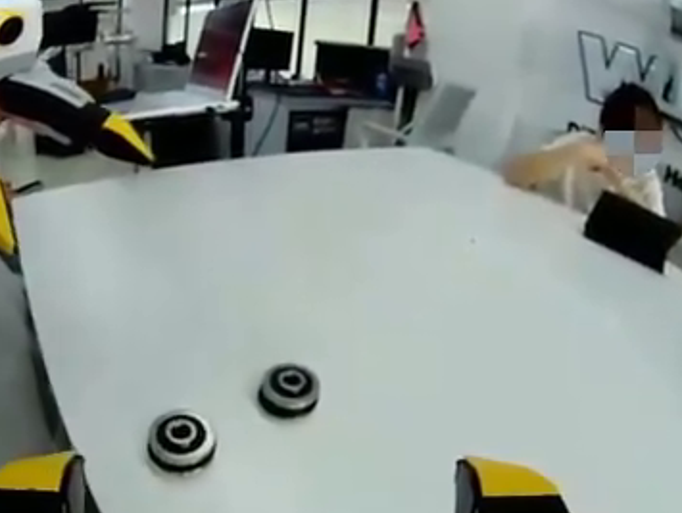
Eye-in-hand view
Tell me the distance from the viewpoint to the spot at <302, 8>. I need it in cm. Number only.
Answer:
340.8
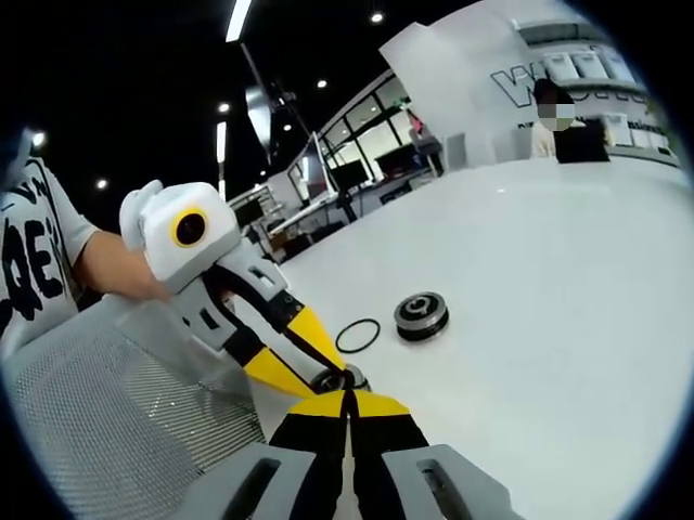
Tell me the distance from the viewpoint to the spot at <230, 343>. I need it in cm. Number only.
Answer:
12.8
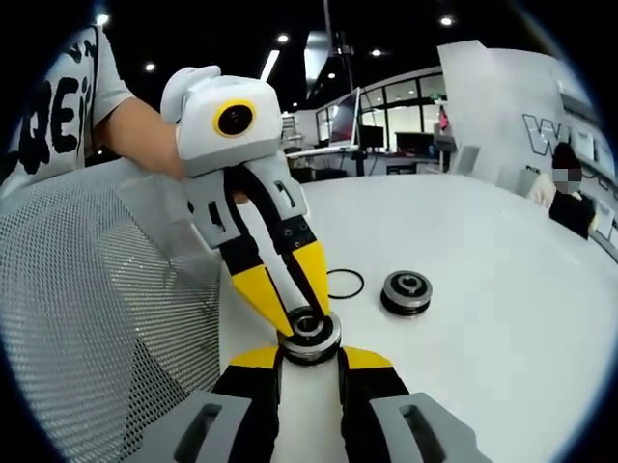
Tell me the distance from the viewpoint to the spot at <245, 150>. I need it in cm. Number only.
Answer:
10.3
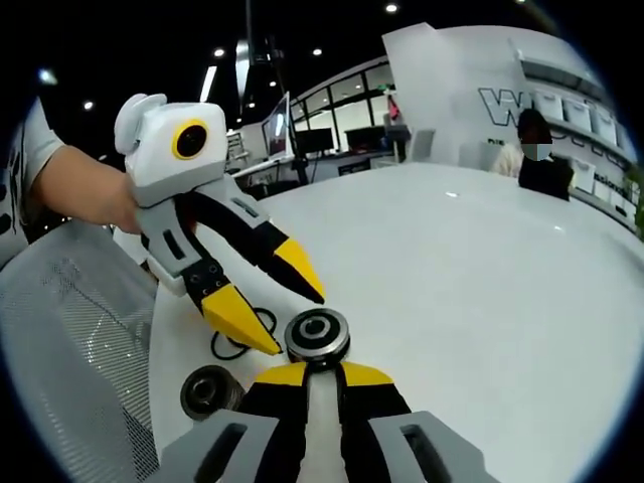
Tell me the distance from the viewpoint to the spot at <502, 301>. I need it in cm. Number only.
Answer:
13.4
